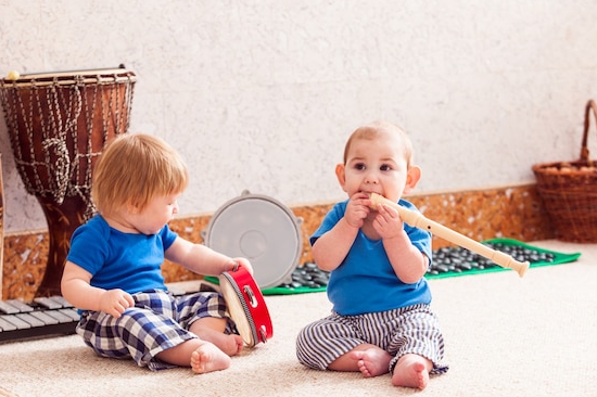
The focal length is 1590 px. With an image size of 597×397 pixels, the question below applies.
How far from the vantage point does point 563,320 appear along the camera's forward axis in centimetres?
446

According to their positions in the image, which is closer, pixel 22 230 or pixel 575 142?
pixel 22 230

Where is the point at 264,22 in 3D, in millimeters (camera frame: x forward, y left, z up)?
(6029, 129, 668)

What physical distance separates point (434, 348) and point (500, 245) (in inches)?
114

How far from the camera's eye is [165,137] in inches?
230

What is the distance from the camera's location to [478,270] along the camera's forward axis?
576 centimetres

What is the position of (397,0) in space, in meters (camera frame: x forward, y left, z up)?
(6.40, -0.40, 0.80)

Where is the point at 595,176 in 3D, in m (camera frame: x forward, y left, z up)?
(6.39, -1.19, 0.09)

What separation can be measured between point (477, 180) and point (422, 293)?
9.66 ft

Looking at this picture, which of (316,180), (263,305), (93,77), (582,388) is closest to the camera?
(582,388)

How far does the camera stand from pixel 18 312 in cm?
473

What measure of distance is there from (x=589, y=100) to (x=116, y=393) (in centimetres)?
379

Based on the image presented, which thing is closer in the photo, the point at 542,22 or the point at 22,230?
the point at 22,230

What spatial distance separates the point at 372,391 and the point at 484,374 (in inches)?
12.5

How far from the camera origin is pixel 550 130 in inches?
276

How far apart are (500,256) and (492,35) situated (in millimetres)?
3367

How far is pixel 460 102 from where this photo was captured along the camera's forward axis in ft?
21.9

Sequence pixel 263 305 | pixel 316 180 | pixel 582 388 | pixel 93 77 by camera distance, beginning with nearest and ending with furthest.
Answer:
pixel 582 388
pixel 263 305
pixel 93 77
pixel 316 180

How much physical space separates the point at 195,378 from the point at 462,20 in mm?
3269

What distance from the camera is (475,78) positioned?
22.0 feet

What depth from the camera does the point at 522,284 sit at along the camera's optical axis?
5.34 metres

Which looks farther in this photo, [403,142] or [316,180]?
[316,180]

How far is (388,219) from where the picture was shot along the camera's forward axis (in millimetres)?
3621
